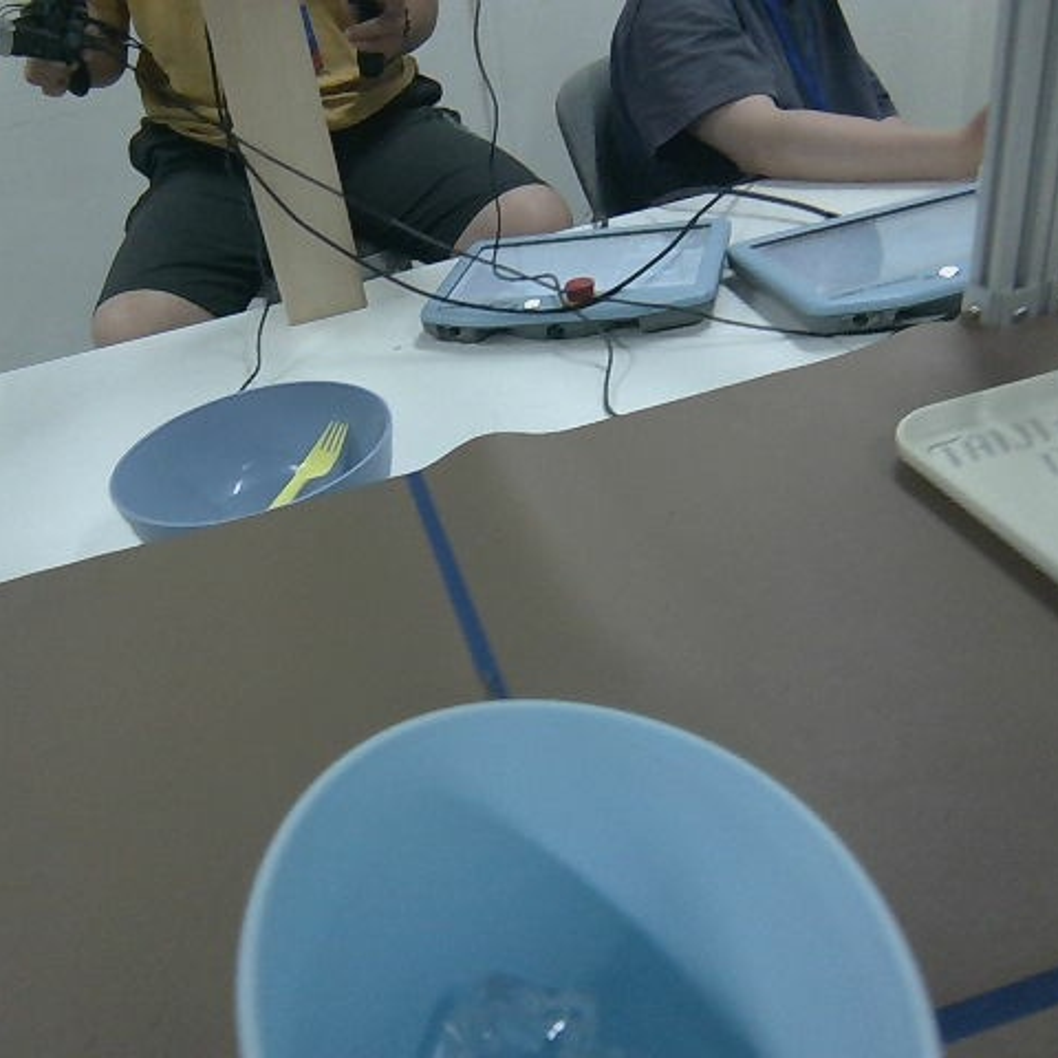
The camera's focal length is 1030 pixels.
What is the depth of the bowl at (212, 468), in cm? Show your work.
Actual size ≈ 19.4 cm
Edge pixels: (111, 490), (388, 415)
Size in pixels = sqrt((388 - 111)^2 + (490 - 415)^2) = 287 px
Distance = focal length * actual size / size in pixels = 1030 * 19.4 / 287 = 69.6 cm
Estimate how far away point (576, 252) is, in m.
1.10
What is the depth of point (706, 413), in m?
0.62
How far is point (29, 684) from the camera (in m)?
0.51
